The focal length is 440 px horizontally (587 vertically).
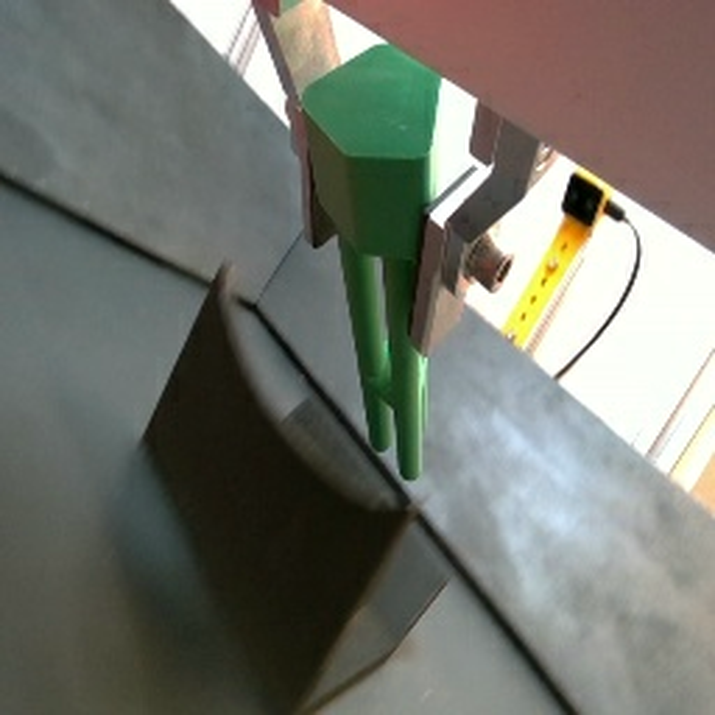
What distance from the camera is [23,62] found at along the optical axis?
316mm

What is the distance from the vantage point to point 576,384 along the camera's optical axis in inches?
20.81

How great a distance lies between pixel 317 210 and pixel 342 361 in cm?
30.7

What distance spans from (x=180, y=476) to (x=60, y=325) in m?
0.102

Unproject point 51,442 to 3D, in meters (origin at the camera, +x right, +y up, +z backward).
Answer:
(-0.115, -0.024, -0.167)

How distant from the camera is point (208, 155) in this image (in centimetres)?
45.6

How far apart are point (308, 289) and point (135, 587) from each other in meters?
0.389

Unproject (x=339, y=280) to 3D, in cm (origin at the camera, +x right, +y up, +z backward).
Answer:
(-1.2, 7.2, -52.5)

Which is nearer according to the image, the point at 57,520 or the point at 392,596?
the point at 57,520

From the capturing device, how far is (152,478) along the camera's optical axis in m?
0.191

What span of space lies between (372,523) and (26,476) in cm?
12.0

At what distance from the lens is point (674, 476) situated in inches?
17.12

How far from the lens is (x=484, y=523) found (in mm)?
357

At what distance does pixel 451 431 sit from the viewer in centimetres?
40.7

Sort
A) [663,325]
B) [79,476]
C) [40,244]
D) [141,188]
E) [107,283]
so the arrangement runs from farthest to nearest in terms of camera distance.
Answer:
[663,325] > [141,188] > [107,283] > [40,244] > [79,476]

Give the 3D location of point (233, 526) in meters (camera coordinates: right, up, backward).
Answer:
(-0.045, -0.048, -0.169)

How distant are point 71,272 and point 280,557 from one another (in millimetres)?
220

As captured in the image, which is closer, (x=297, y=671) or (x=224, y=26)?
(x=297, y=671)

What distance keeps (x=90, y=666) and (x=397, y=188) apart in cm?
13.0

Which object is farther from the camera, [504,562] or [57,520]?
[504,562]

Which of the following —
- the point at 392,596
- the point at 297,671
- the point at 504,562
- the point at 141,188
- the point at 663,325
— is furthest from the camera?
the point at 663,325

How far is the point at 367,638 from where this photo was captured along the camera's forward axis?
0.644ft

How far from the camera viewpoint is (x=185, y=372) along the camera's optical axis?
0.196 m
